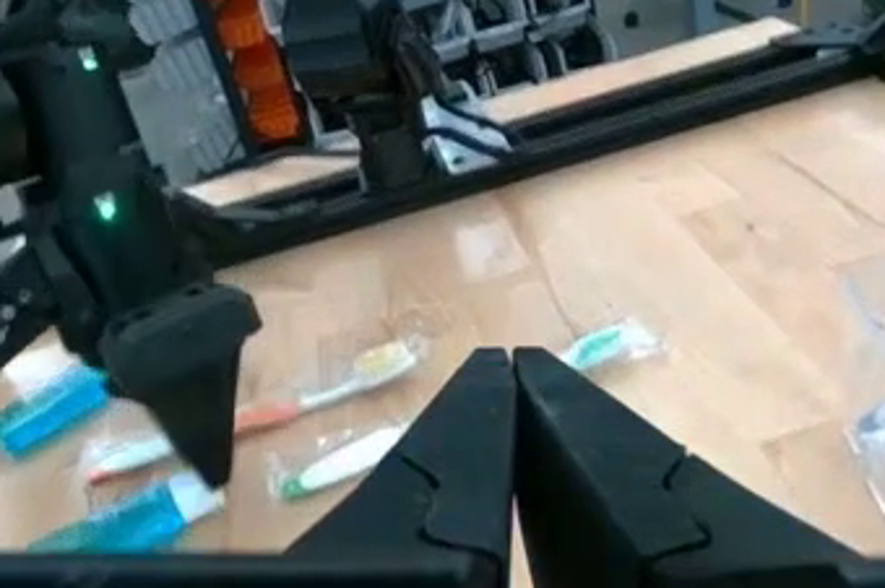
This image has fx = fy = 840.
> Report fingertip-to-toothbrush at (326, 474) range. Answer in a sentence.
The distance from the fingertips to the toothbrush at (326, 474) is 0.313 m.
